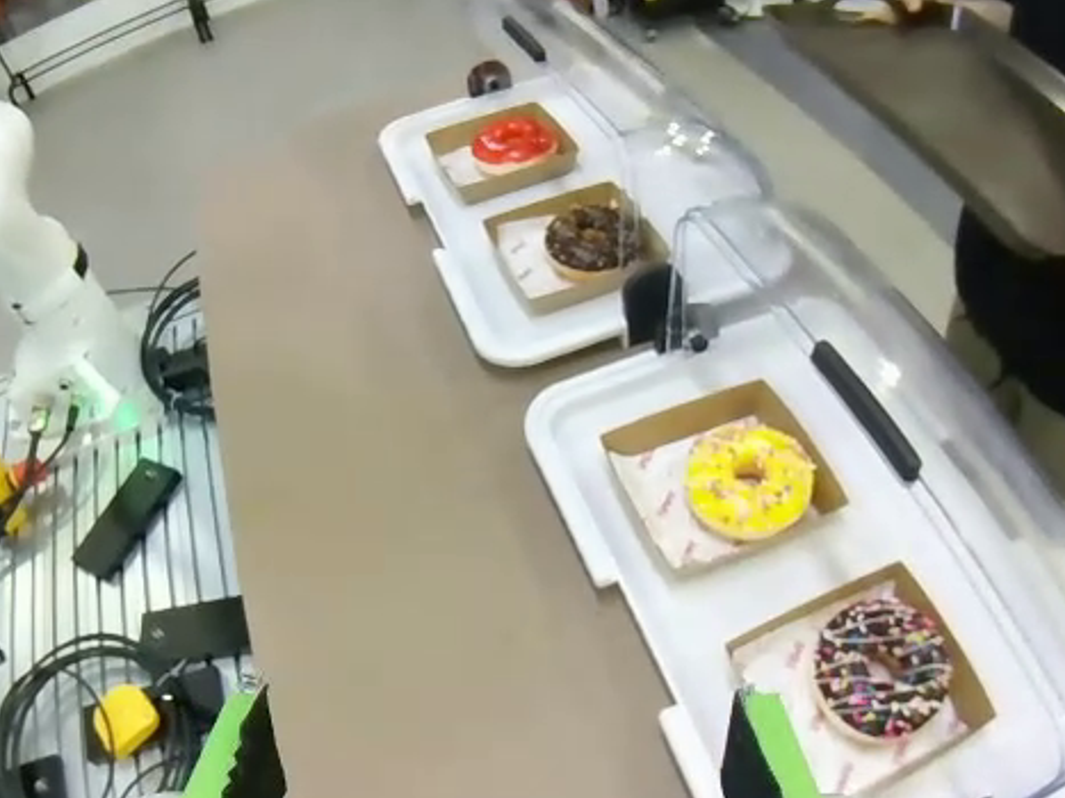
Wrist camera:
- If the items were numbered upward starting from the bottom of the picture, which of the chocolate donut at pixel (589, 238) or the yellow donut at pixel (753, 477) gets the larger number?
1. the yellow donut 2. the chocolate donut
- 2. the chocolate donut
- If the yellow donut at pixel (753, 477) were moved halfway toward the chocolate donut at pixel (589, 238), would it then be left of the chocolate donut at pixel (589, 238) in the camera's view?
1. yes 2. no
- 2. no
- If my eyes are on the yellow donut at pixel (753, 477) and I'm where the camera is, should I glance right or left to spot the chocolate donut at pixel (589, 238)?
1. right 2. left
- 2. left
